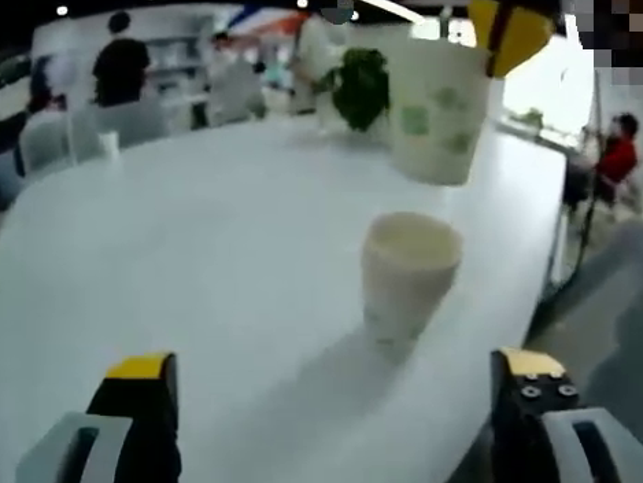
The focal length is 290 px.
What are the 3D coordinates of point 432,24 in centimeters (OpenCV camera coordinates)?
(221.2, -432.4, 434.0)

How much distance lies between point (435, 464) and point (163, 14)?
5.671 meters

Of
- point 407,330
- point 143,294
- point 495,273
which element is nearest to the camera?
point 407,330

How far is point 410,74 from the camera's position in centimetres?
13.3

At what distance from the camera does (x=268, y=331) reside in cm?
25.9

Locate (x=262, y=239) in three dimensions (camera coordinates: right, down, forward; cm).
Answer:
(-7.9, -0.3, 39.0)

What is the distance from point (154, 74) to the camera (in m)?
3.638

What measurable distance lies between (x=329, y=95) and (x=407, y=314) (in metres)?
0.799

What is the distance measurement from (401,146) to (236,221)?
32.1 centimetres

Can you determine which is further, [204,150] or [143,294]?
[204,150]

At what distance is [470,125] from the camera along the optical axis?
13.6 cm

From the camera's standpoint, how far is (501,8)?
3.72 inches

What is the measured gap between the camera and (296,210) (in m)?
0.468

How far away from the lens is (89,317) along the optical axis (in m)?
0.239

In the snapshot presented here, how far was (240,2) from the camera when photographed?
13.087 feet

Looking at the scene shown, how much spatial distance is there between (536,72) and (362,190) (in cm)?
537.5

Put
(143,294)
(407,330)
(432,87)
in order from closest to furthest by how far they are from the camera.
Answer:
(432,87) → (407,330) → (143,294)

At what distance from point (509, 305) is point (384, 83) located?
25.39 inches

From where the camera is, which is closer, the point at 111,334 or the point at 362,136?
the point at 111,334

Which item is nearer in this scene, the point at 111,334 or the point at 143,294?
the point at 111,334

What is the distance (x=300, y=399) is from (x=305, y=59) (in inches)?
64.45

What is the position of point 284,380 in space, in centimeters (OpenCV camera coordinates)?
(-3.0, 11.2, 21.5)

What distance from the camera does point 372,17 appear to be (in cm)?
487.1
